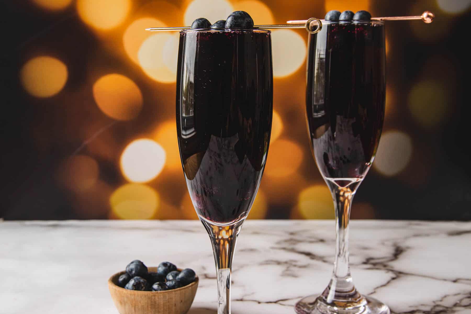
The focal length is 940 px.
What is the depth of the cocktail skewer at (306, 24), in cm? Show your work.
Opposite edges: (148, 28), (321, 28)
Physical size ≈ 10.1 cm
Apparent size = 321 - 148 = 173 px
Depth = focal length · physical size / apparent size = 940 · 10.1 / 173 = 54.9 cm
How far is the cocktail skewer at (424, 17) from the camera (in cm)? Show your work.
Opposite edges: (287, 20), (433, 19)
Physical size ≈ 9.7 cm
Apparent size = √((433 - 287)² + (20 - 19)²) = 146 px
Depth = focal length · physical size / apparent size = 940 · 9.7 / 146 = 62.5 cm
